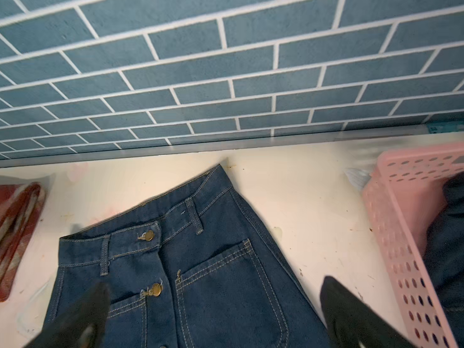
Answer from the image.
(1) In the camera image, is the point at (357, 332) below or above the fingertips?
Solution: below
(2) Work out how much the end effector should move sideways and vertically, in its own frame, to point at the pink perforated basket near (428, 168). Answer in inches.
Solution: right by 11.1 inches; down by 1.5 inches
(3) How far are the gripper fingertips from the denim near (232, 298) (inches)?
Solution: approximately 9.0 inches
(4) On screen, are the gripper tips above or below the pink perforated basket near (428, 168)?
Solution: below
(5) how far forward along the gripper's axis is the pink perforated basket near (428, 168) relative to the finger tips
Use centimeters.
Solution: approximately 17.9 centimeters
